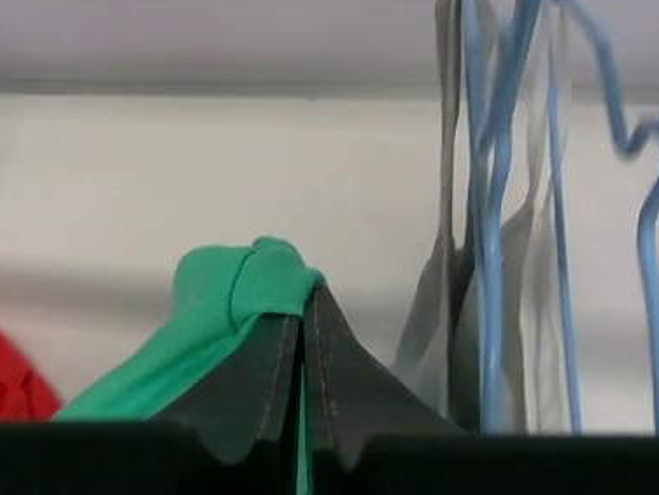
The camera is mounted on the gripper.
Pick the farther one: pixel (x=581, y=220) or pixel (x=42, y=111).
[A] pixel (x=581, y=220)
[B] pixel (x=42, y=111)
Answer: [B]
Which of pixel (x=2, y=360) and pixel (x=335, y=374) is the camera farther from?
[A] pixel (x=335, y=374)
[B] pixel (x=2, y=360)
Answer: [B]
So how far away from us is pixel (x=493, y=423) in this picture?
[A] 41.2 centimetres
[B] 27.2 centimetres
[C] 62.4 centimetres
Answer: [B]
